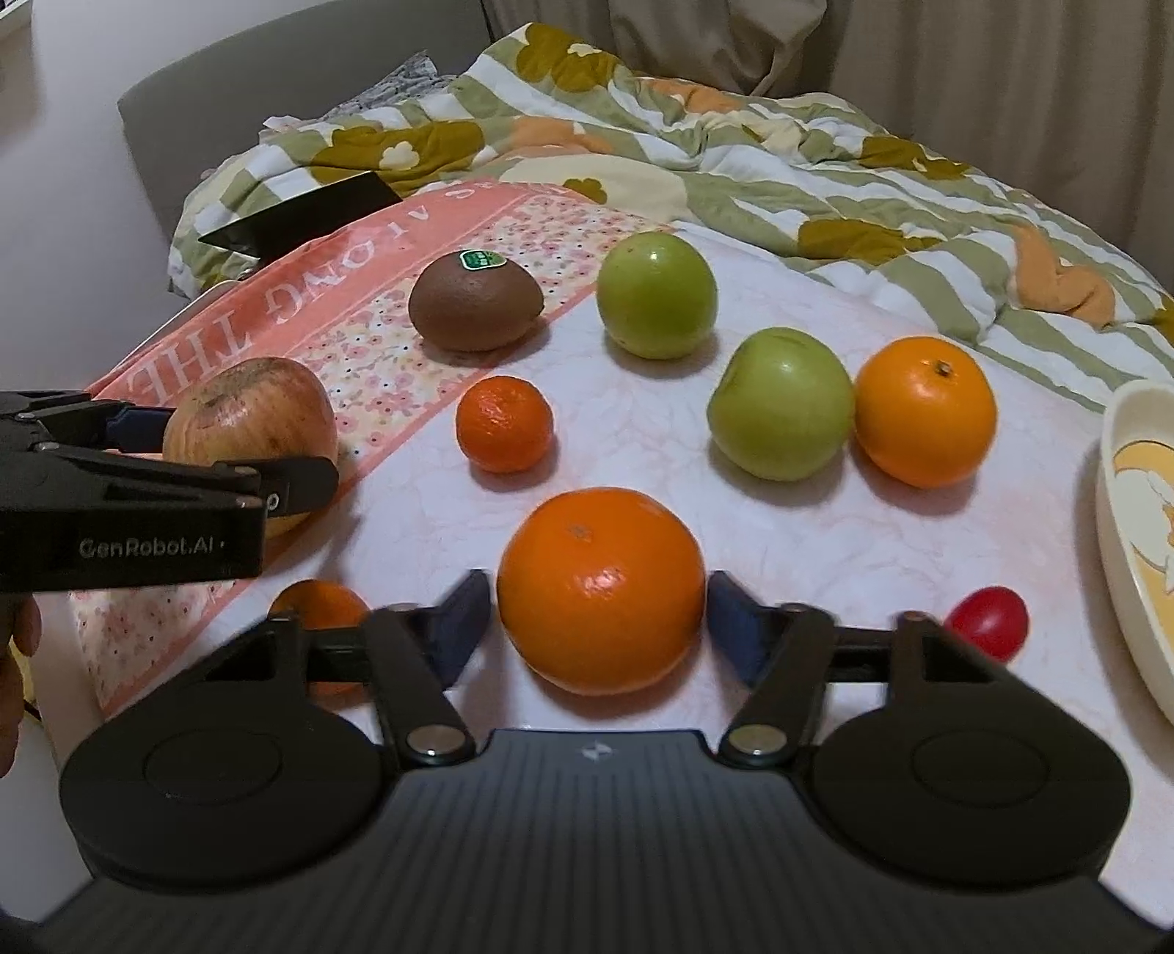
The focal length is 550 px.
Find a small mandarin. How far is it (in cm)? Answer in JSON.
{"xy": [505, 423], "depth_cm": 18.8}
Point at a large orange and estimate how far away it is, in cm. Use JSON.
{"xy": [600, 588], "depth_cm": 11.4}
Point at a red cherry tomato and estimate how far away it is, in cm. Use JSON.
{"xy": [987, 622], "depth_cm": 12.6}
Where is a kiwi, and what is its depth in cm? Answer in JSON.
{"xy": [475, 301], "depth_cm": 22.9}
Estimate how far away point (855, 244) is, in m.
0.598
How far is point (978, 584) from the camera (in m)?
0.157
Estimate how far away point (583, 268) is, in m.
0.293
